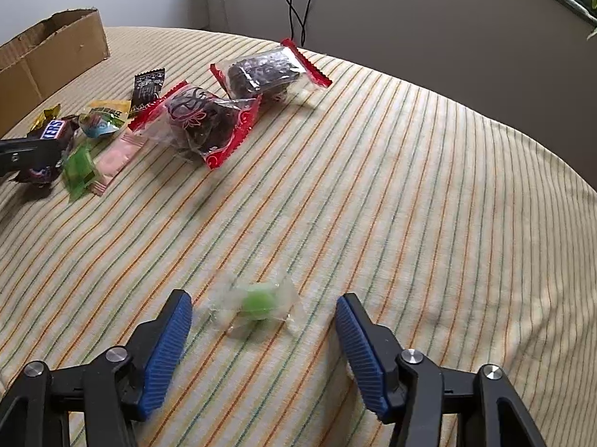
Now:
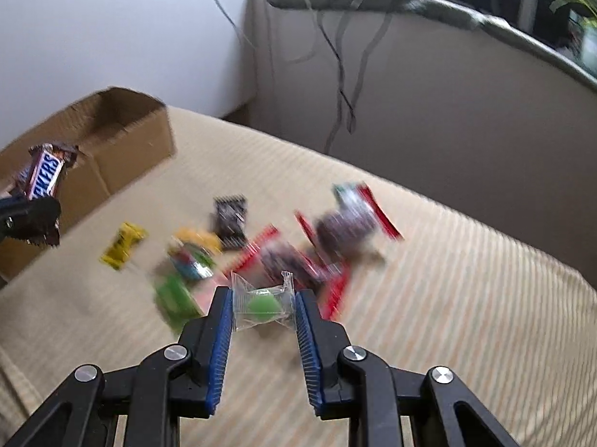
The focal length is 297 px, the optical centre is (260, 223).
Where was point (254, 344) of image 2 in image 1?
[152, 194]
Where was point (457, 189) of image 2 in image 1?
hidden
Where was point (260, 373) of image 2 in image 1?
[156, 222]
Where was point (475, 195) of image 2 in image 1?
hidden
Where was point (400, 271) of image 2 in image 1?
[332, 118]
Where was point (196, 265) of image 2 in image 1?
[104, 125]
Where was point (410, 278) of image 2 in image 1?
[346, 125]
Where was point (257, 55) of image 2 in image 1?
out of view
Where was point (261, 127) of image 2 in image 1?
hidden
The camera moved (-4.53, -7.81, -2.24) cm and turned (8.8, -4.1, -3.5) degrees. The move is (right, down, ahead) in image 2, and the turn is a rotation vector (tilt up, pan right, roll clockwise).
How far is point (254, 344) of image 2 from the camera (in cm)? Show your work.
In image 1: (152, 194)
Lens distortion: too large to triangulate
Depth by eye ≈ 19.1 cm
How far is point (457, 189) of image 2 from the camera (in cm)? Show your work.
In image 1: hidden, so can't triangulate
Depth by eye ≈ 51.8 cm
